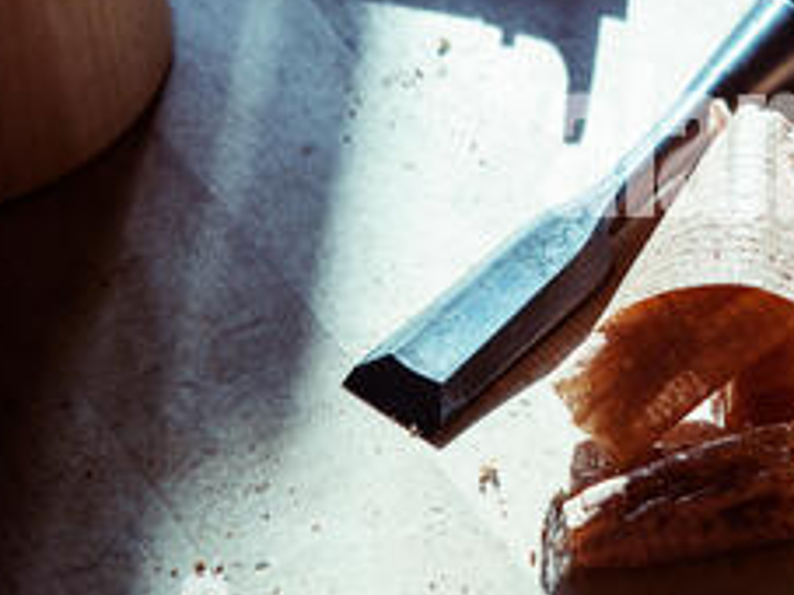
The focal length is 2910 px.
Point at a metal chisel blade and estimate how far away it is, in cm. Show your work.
Location: (491, 316)
Edges: (376, 407), (610, 215)
Size in the image = √((610 − 376)² + (407 − 215)²) = 303 px
Actual size ≈ 5.5 cm
Depth = focal length × actual size ÷ size in the image = 2910 × 5.5 ÷ 303 = 52.8 cm
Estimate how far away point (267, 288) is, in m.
0.544
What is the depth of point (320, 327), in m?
0.538
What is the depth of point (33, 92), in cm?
54.2
